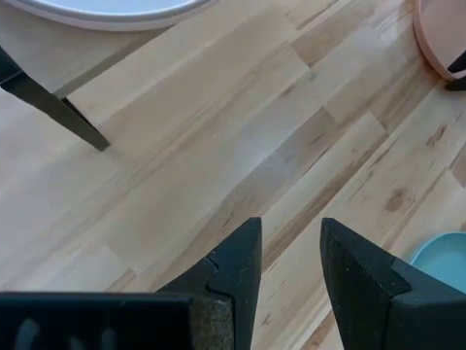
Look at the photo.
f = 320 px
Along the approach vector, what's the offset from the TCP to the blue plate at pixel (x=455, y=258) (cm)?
Still 26.1cm.
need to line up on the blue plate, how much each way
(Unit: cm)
Shift it 24.2cm right and 18.8cm down.
